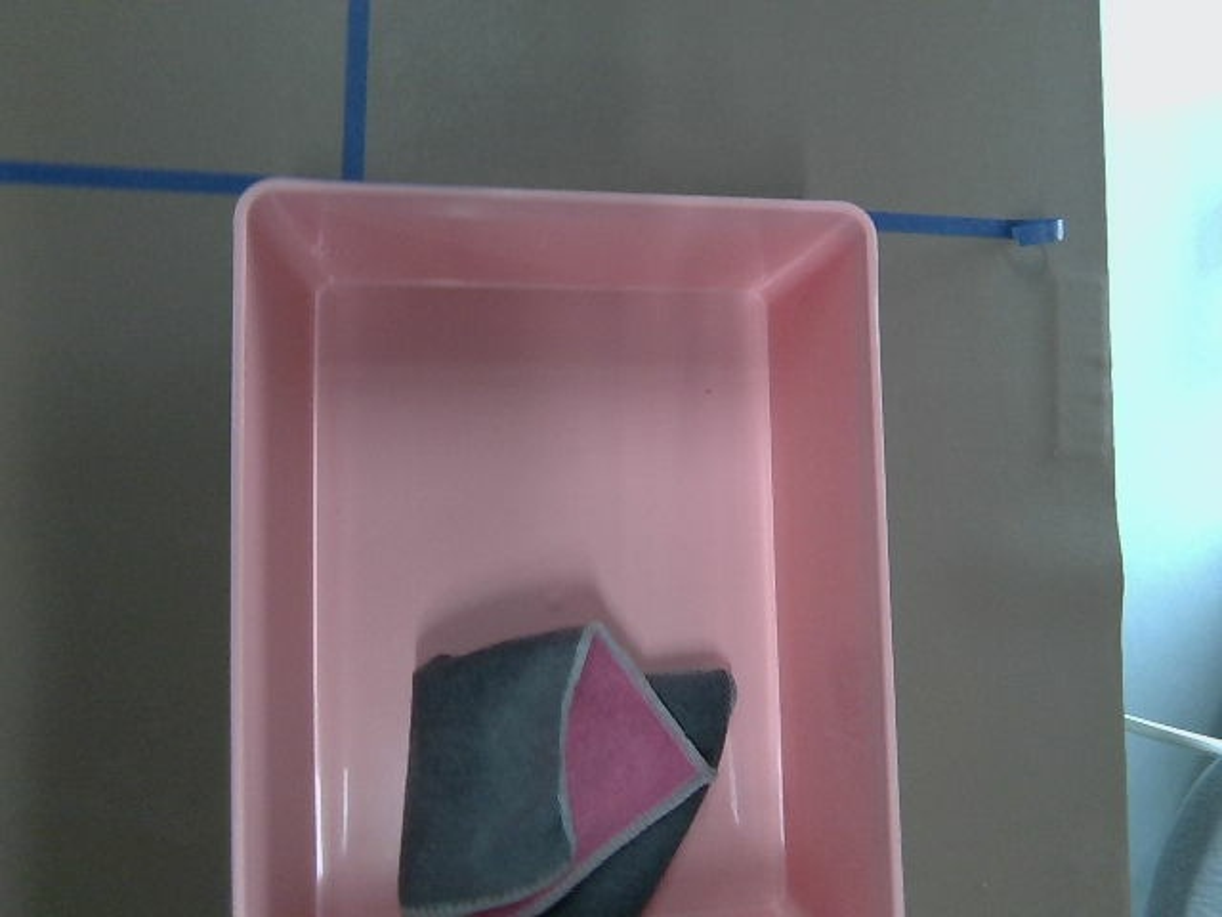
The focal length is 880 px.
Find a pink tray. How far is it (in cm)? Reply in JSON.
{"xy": [833, 572], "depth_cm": 38.3}
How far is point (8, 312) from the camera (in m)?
0.40
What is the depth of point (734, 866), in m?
0.43
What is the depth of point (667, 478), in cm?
43.6
